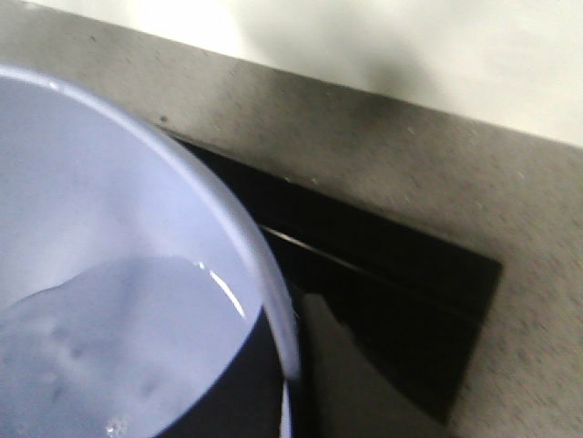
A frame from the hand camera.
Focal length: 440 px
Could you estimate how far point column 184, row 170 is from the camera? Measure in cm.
12.0 cm.
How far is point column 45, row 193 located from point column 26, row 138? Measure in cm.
2.0 cm.
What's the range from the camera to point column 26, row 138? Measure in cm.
13.2 cm.
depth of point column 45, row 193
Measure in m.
0.145 m.
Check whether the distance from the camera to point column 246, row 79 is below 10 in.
Nope.
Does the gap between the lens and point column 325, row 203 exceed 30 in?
Nope.
